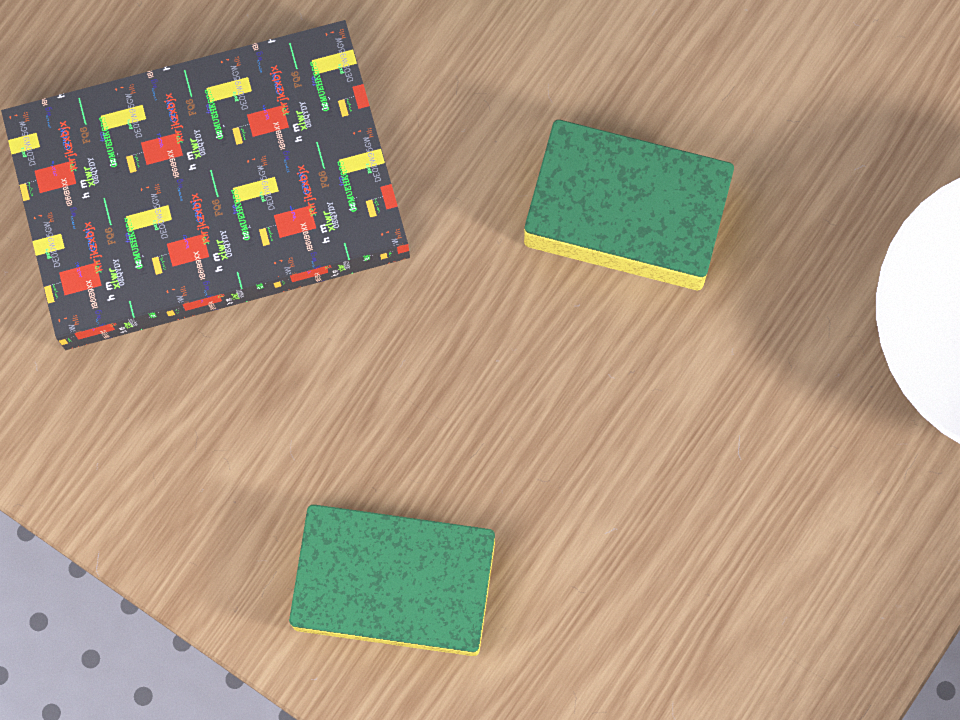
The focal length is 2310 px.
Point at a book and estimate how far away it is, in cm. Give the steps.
Pixel: (204, 185)
Edges: (30, 231), (377, 138)
Apparent size = √((377 - 30)² + (231 - 138)²) = 359 px
Actual size ≈ 21.2 cm
Distance = focal length · actual size / apparent size = 2310 · 21.2 / 359 = 136.4 cm
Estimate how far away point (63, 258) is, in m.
1.365
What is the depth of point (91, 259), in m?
1.365
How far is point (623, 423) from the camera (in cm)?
137.0
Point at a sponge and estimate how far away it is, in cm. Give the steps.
Pixel: (628, 204)
Edges: (537, 181), (718, 227)
Apparent size = √((718 - 537)² + (227 - 181)²) = 187 px
Actual size ≈ 11.0 cm
Distance = focal length · actual size / apparent size = 2310 · 11.0 / 187 = 135.9 cm
